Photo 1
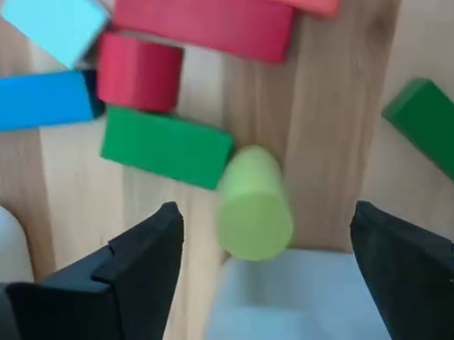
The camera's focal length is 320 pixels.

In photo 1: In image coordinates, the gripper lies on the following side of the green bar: left.
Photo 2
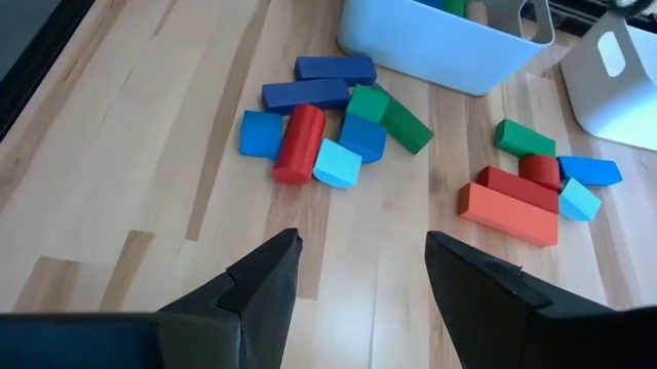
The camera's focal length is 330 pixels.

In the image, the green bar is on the right.
